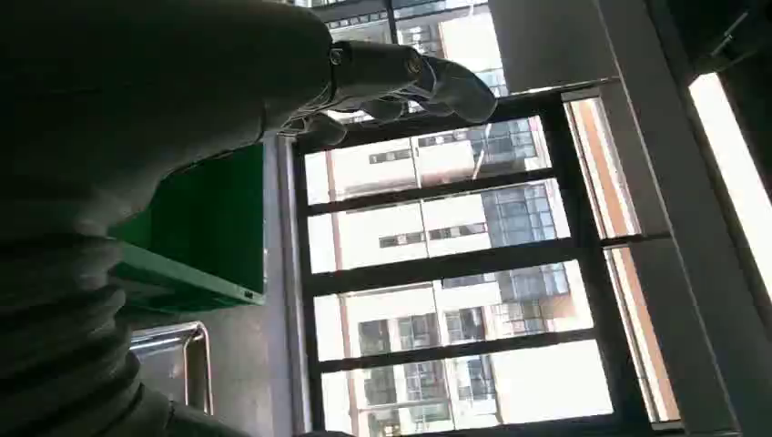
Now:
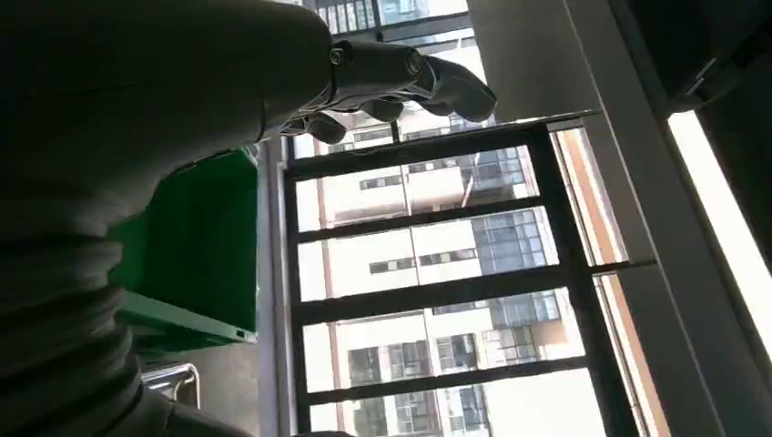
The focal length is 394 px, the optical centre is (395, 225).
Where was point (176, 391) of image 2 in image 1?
[185, 347]
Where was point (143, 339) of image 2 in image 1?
[152, 298]
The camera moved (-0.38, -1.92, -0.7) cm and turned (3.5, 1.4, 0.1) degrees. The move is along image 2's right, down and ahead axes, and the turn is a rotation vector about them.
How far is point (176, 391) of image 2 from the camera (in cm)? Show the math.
In image 1: (185, 347)
Lens distortion: small
Without the rotation = (185, 347) rotated by (-3.5, -1.4, -0.1) degrees = (168, 376)
Shift in y = 376 - 391 = -15 px
Pixels from centre = 376 - 225 = 151 px
Depth = (focal length × move down - pixels from centre × move ahead) / shift = (394 × (-1.92) - 151 × (-0.7)) / (-15) = (-756.48 - (-105.7)) / (-15) = -650.78 / (-15) = 43.4 cm
